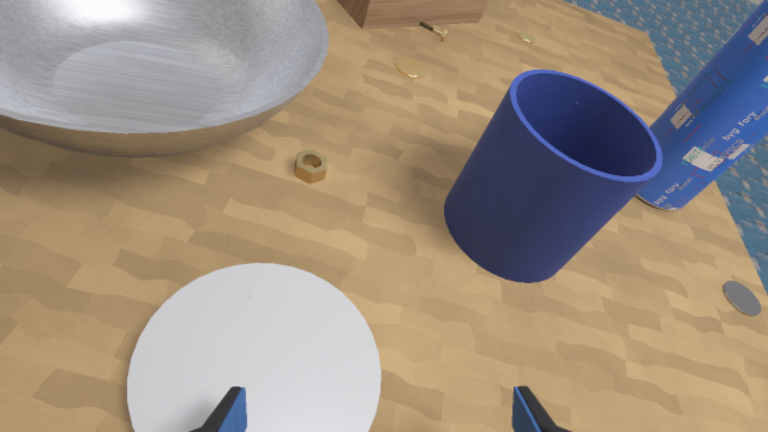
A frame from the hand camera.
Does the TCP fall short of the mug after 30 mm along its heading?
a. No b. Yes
b
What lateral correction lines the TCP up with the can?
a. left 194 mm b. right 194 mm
b
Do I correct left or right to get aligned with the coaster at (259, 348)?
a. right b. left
b
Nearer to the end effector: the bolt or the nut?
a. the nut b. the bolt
a
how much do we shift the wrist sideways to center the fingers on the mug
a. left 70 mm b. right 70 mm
b
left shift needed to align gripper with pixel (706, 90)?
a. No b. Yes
a
